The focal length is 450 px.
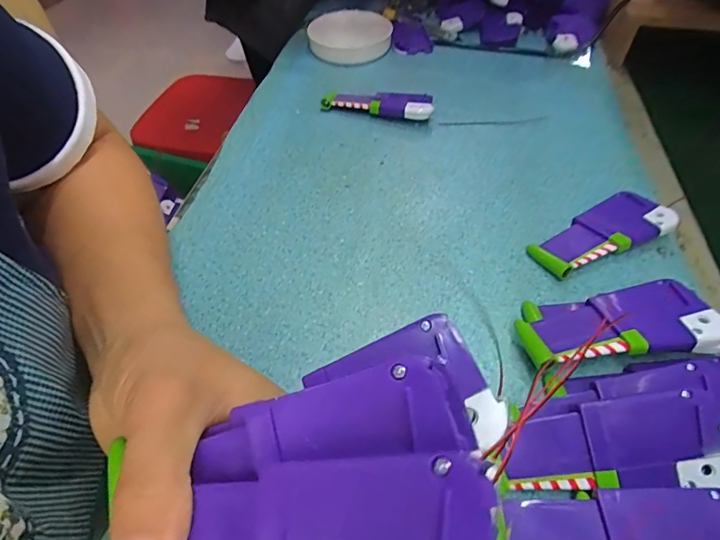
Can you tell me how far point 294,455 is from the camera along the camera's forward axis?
12.5cm

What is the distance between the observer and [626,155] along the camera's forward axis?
1.459 feet

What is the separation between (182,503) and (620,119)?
21.88 inches

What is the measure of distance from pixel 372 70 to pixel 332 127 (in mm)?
127

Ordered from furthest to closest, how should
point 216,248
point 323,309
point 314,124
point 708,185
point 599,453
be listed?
point 708,185 → point 314,124 → point 216,248 → point 323,309 → point 599,453

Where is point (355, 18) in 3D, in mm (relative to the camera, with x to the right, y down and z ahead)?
(-6, -338, 600)

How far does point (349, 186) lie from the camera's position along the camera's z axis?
1.339 ft

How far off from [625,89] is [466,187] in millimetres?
313

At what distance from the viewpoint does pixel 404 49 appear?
0.599m

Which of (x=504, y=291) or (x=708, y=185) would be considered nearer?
(x=504, y=291)

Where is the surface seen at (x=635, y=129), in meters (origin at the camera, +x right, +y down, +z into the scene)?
(0.298, -0.151, 0.481)

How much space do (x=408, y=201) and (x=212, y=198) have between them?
17.6 centimetres

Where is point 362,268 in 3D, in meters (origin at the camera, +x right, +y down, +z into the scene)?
(0.002, -0.001, 0.341)

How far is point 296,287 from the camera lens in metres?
0.330

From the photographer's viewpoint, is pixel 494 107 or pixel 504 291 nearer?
pixel 504 291

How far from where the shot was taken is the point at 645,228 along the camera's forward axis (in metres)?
0.354

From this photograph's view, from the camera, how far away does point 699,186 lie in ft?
2.967

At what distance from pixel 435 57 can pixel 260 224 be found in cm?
38.6

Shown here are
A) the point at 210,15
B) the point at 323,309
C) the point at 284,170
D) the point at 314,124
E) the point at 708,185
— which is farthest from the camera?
the point at 708,185

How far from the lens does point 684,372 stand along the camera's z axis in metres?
0.248

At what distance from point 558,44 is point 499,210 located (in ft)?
1.253

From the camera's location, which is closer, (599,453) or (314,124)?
(599,453)

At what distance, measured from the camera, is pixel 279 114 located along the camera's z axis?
49.1cm
